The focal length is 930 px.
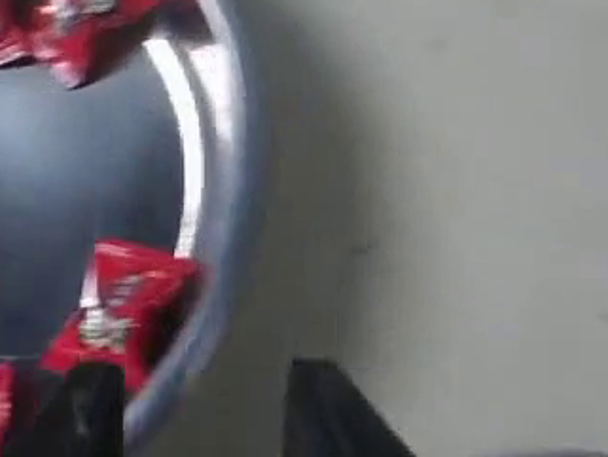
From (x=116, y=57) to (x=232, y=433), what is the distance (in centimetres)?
12.4

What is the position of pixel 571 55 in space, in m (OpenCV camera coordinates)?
(0.083, -0.055, 0.302)

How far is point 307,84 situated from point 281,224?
48 mm

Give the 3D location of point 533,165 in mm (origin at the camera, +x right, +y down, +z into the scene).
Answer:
(69, -19, 291)

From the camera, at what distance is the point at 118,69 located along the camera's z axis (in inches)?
11.71

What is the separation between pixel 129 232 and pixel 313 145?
0.064 meters

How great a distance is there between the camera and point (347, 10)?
12.14 inches

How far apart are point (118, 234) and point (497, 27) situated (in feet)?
0.453

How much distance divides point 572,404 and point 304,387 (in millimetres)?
177

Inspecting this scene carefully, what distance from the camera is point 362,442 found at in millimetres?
96

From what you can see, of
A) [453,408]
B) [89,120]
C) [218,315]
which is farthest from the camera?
[89,120]

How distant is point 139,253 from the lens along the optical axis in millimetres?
272

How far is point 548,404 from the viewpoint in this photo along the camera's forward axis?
0.881 ft

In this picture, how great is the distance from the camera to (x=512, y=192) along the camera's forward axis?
0.946 feet

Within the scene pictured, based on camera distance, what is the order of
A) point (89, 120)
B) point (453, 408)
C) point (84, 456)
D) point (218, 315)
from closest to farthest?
point (84, 456) → point (218, 315) → point (453, 408) → point (89, 120)

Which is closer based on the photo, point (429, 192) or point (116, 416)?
point (116, 416)

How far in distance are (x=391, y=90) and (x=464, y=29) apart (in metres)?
0.032

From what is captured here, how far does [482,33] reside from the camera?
0.305 metres

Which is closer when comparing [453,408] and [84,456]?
[84,456]

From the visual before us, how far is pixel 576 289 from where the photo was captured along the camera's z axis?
279 millimetres

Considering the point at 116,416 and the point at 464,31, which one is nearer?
the point at 116,416

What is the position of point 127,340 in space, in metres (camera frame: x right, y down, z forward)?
(-0.048, 0.031, 0.253)

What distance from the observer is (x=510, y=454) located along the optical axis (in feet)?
0.867
